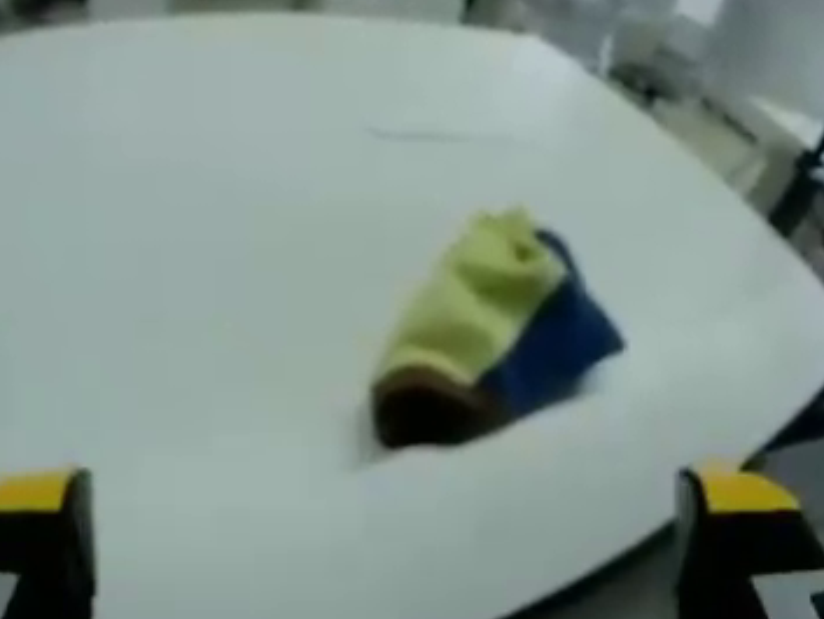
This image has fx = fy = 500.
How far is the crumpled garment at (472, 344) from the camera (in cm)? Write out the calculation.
Physical size: about 13.6 cm
Endpoints: (429, 273), (518, 419)
Apparent size = sqrt((518 - 429)^2 + (419 - 273)^2) = 171 px
Depth = focal length * physical size / apparent size = 500 * 13.6 / 171 = 39.8 cm
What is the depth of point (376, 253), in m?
0.494
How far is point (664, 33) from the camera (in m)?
2.971
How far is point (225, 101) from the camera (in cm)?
67.3
